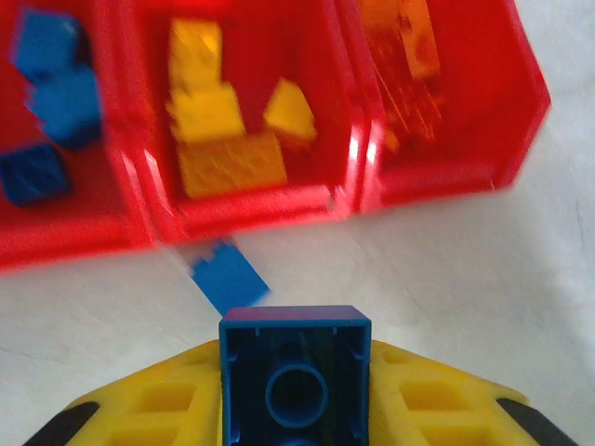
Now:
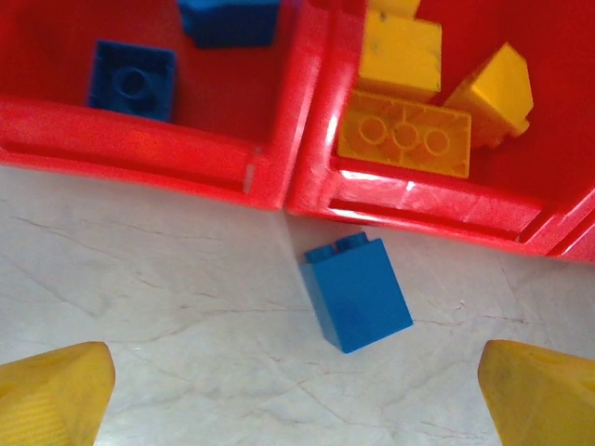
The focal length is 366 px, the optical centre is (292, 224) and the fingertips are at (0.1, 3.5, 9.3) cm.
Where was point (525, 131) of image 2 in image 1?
[317, 134]
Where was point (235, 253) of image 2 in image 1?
[146, 283]
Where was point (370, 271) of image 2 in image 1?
[230, 268]
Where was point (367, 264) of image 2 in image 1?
[227, 264]
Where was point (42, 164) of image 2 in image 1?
out of view
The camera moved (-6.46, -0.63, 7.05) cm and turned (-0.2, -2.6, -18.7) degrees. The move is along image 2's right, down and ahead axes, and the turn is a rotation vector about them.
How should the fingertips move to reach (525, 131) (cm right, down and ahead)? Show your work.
Match in image 1: (317, 134)
Lens distortion: small
Corrected for the turn = (317, 134) rotated by (0.2, 2.6, 18.7) degrees = (361, 148)
Parallax in x = 361 - 525 = -164 px
Pixels from centre = 361 - 292 = 69 px
Depth = (focal length * move right - pixels from centre * move ahead) / parallax = (366 * (-6.46) - 69 * 7.05) / (-164) = (-2364.36 - 486.45) / (-164) = -2850.81 / (-164) = 17.4 cm
Right of the camera = (x - centre x) * depth / focal length = (525 - 292) * 17.4 / 366 = 11.1 cm
Down from the camera = (y - centre y) * depth / focal length = (131 - 224) * 17.4 / 366 = -4.4 cm
From the fingertips = (right, down, depth) - fingertips = (11.1, -4.4, 17.4) - (0.1, 3.5, 9.3) = (11.0, -7.9, 8.1) cm
Between the fingers? no
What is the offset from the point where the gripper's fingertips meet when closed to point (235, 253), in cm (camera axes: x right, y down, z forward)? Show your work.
Match in image 1: (146, 283)
Lens distortion: small
Corrected for the turn = (146, 283) rotated by (0.2, 2.6, 18.7) degrees = (154, 234)
Parallax in x = 154 - 235 = -81 px
Pixels from centre = 154 - 292 = -138 px
Depth = (focal length * move right - pixels from centre * move ahead) / parallax = (366 * (-6.46) - (-138) * 7.05) / (-81) = (-2364.36 - (-972.9)) / (-81) = -1391.46 / (-81) = 17.2 cm
Right of the camera = (x - centre x) * depth / focal length = (235 - 292) * 17.2 / 366 = -2.7 cm
Down from the camera = (y - centre y) * depth / focal length = (253 - 224) * 17.2 / 366 = 1.4 cm
From the fingertips = (right, down, depth) - fingertips = (-2.7, 1.4, 17.2) - (0.1, 3.5, 9.3) = (-2.8, -2.1, 7.9) cm
Between the fingers? no
